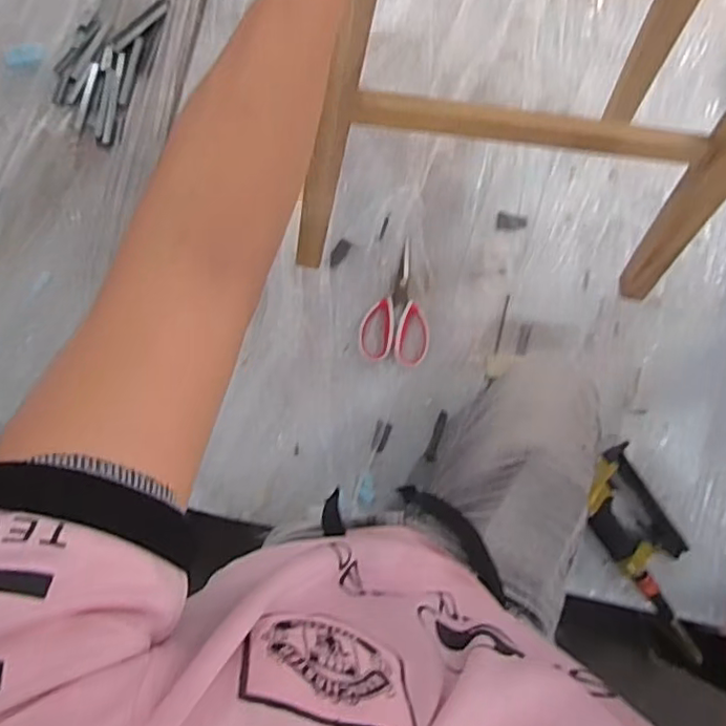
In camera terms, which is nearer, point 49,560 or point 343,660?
point 49,560

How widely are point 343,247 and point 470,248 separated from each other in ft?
0.612

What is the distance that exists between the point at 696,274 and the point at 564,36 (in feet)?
1.358

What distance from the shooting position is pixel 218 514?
86.1 centimetres

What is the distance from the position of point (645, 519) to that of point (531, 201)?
1.626ft

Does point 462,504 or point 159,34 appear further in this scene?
point 159,34

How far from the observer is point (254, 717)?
20.3 centimetres

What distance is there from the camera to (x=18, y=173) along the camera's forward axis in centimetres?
85.6

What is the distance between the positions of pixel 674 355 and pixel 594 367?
0.124 m

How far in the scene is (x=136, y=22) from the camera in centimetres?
90.0

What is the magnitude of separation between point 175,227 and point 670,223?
607 mm

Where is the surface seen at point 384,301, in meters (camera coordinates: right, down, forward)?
(0.031, -0.088, 0.899)

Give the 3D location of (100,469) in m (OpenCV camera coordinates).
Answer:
(-0.091, 0.037, 0.215)

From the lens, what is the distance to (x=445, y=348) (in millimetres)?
903

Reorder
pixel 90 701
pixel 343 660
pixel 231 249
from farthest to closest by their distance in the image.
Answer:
1. pixel 231 249
2. pixel 343 660
3. pixel 90 701

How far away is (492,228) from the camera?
0.921 metres

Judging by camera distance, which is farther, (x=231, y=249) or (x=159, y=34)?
(x=159, y=34)

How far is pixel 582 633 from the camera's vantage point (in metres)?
1.511

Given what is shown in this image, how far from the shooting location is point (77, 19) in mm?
879

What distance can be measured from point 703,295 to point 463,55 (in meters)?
0.511

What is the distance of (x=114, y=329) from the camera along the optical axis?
10.63 inches

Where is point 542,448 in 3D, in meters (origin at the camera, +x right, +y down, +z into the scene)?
(0.207, 0.098, 0.717)

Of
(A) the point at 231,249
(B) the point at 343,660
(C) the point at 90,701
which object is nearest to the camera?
(C) the point at 90,701
